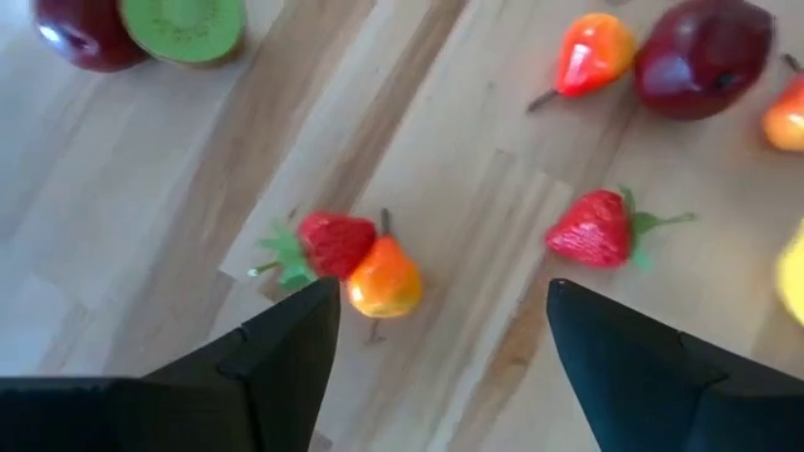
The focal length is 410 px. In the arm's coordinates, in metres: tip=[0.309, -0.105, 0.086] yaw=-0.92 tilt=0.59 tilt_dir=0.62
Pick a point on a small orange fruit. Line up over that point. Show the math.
Small orange fruit: pixel (385, 281)
Spot straight below the gripper: (425, 311)
Offset right in the picture ~ -0.018 m
Offset up in the picture ~ 0.011 m
Picture right, in the arm's axes = (cos(yaw), sin(yaw)) = (cos(-0.92), sin(-0.92)) = (0.606, -0.796)
Picture up, in the arm's axes = (-sin(yaw), cos(yaw)) = (0.796, 0.606)
Move = offset right * picture right + offset up * picture up = -0.018 * (0.606, -0.796) + 0.011 * (0.796, 0.606) = (-0.002, 0.021) m
Target = tip + move = (0.309, -0.105) + (-0.002, 0.021) = (0.307, -0.084) m
Distance to move = sqrt((-0.002)**2 + 0.021**2) = 0.021 m
Lined up before moving (within 0.02 m)? 0.021 >= 0.02, so no
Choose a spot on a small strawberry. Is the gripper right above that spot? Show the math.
Small strawberry: pixel (329, 241)
Spot straight below the gripper: (425, 311)
Offset right in the picture ~ -0.041 m
Offset up in the picture ~ 0.027 m
Picture right, in the arm's axes = (cos(yaw), sin(yaw)) = (cos(-0.92), sin(-0.92)) = (0.606, -0.796)
Picture up, in the arm's axes = (-sin(yaw), cos(yaw)) = (0.796, 0.606)
Move = offset right * picture right + offset up * picture up = -0.041 * (0.606, -0.796) + 0.027 * (0.796, 0.606) = (-0.003, 0.049) m
Target = tip + move = (0.309, -0.105) + (-0.003, 0.049) = (0.306, -0.056) m
Distance to move = sqrt((-0.003)**2 + 0.049**2) = 0.049 m
Lined up (within 0.02 m)? 0.049 >= 0.02, so no
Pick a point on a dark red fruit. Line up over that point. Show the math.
Dark red fruit: pixel (86, 30)
Spot straight below the gripper: (425, 311)
Offset right in the picture ~ -0.152 m
Offset up in the picture ~ 0.124 m
Picture right, in the arm's axes = (cos(yaw), sin(yaw)) = (cos(-0.92), sin(-0.92)) = (0.606, -0.796)
Picture up, in the arm's axes = (-sin(yaw), cos(yaw)) = (0.796, 0.606)
Move = offset right * picture right + offset up * picture up = -0.152 * (0.606, -0.796) + 0.124 * (0.796, 0.606) = (0.007, 0.196) m
Target = tip + move = (0.309, -0.105) + (0.007, 0.196) = (0.316, 0.091) m
Distance to move = sqrt(0.007**2 + 0.196**2) = 0.196 m
Lined up before moving (within 0.02 m)? 0.196 >= 0.02, so no
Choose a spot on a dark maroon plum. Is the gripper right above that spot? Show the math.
Dark maroon plum: pixel (704, 53)
Spot straight below the gripper: (425, 311)
Offset right in the picture ~ 0.104 m
Offset up in the picture ~ 0.093 m
Picture right, in the arm's axes = (cos(yaw), sin(yaw)) = (cos(-0.92), sin(-0.92)) = (0.606, -0.796)
Picture up, in the arm's axes = (-sin(yaw), cos(yaw)) = (0.796, 0.606)
Move = offset right * picture right + offset up * picture up = 0.104 * (0.606, -0.796) + 0.093 * (0.796, 0.606) = (0.137, -0.026) m
Target = tip + move = (0.309, -0.105) + (0.137, -0.026) = (0.446, -0.131) m
Distance to move = sqrt(0.137**2 + (-0.026)**2) = 0.139 m
Lined up (within 0.02 m)? 0.139 >= 0.02, so no
